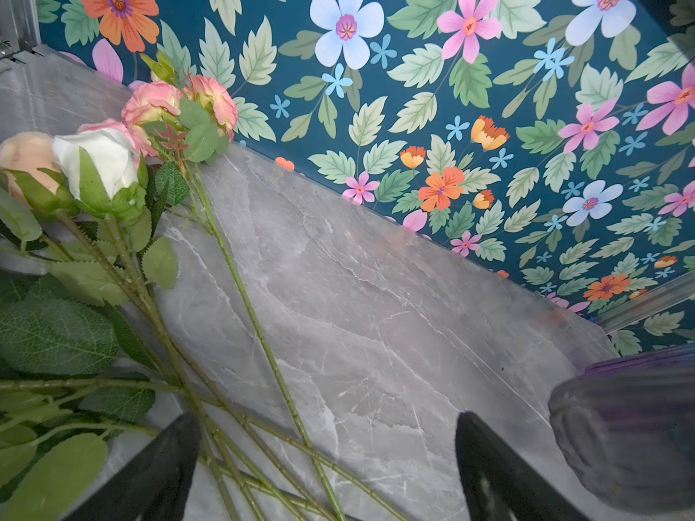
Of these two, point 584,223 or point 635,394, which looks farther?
point 584,223

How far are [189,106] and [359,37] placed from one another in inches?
8.58

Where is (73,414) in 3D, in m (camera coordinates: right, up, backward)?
(-0.158, -0.084, -0.158)

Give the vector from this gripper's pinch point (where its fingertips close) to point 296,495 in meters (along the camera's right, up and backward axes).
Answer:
(-0.032, -0.106, -0.110)

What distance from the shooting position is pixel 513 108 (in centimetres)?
42.1

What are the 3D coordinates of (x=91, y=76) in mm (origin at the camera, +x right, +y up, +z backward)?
(-314, 212, -341)

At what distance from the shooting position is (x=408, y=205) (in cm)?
51.9

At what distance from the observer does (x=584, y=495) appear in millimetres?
361

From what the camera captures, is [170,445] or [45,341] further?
[45,341]

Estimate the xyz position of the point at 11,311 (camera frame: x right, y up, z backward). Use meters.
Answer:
(-0.197, -0.028, -0.159)

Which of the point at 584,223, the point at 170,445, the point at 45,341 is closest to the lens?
the point at 170,445

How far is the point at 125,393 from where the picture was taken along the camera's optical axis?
17.7 centimetres

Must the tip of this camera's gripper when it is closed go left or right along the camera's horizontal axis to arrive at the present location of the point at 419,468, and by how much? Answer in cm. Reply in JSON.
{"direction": "right", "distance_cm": 7.0}

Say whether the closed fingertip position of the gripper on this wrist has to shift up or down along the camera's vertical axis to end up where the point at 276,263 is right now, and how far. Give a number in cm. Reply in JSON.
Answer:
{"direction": "up", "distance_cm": 4.8}

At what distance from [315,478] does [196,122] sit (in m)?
0.343

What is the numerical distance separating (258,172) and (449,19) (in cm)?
29.2

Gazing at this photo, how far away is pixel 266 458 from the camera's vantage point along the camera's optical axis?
207mm

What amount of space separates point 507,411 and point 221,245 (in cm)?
39.6

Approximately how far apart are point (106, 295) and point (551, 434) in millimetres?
526

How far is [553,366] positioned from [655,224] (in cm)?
32.4

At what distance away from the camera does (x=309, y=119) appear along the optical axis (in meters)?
0.422

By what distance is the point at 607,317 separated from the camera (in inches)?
29.60

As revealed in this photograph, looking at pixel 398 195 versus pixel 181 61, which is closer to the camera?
pixel 181 61

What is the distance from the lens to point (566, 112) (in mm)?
427

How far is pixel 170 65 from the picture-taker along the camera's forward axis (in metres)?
0.353

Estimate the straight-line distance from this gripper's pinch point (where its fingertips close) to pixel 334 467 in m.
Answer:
0.157

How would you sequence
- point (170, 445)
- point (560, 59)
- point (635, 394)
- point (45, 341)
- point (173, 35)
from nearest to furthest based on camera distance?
point (170, 445), point (45, 341), point (635, 394), point (173, 35), point (560, 59)
